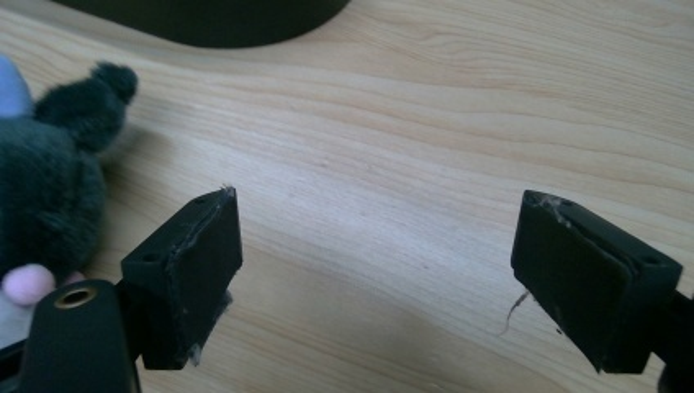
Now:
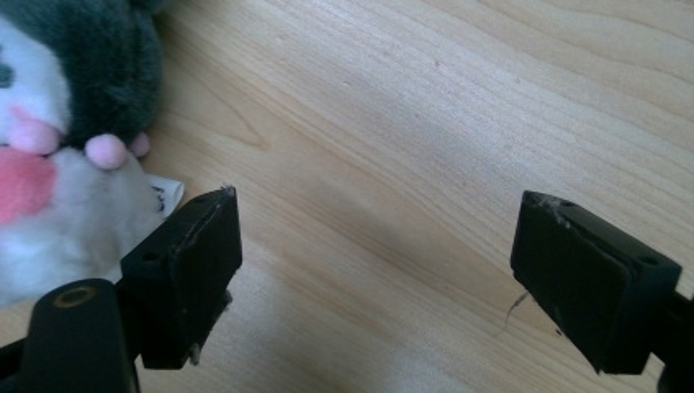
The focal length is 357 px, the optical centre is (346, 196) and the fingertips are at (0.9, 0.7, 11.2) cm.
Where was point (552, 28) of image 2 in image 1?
[457, 126]
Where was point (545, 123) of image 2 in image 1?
[481, 199]
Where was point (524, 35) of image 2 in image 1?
[437, 134]
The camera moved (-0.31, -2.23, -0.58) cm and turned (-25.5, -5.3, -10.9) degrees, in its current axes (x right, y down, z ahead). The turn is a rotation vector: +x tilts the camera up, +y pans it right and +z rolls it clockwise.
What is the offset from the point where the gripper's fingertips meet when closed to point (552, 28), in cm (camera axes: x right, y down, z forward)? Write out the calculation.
In image 1: (457, 126)
Lens distortion: small
Corrected for the turn = (457, 126) rotated by (25.5, 5.3, 10.9) degrees = (554, -41)
Parallax in y = -41 - 28 = -69 px
Pixels from centre = -41 - 196 = -237 px
Depth = (focal length × move down - pixels from centre × move ahead) / parallax = (357 × (-2.23) - (-237) × (-0.58)) / (-69) = (-796.11 - 137.46) / (-69) = -933.57 / (-69) = 13.5 cm
Right of the camera = (x - centre x) × depth / focal length = (552 - 346) × 13.5 / 357 = 7.8 cm
Down from the camera = (y - centre y) × depth / focal length = (28 - 196) × 13.5 / 357 = -6.4 cm
Offset = (right, down, depth) - fingertips = (7.8, -6.4, 13.5) - (0.9, 0.7, 11.2) = (6.9, -7.1, 2.3) cm
Between the fingers? no
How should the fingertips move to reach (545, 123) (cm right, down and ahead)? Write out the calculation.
In image 1: (481, 199)
Lens distortion: small
Corrected for the turn = (481, 199) rotated by (25.5, 5.3, 10.9) degrees = (547, 61)
Parallax in y = 61 - 123 = -62 px
Pixels from centre = 61 - 196 = -135 px
Depth = (focal length × move down - pixels from centre × move ahead) / parallax = (357 × (-2.23) - (-135) × (-0.58)) / (-62) = (-796.11 - 78.3) / (-62) = -874.41 / (-62) = 14.1 cm
Right of the camera = (x - centre x) × depth / focal length = (545 - 346) × 14.1 / 357 = 7.9 cm
Down from the camera = (y - centre y) × depth / focal length = (123 - 196) × 14.1 / 357 = -2.9 cm
Offset = (right, down, depth) - fingertips = (7.9, -2.9, 14.1) - (0.9, 0.7, 11.2) = (7.0, -3.6, 2.9) cm
Between the fingers? no
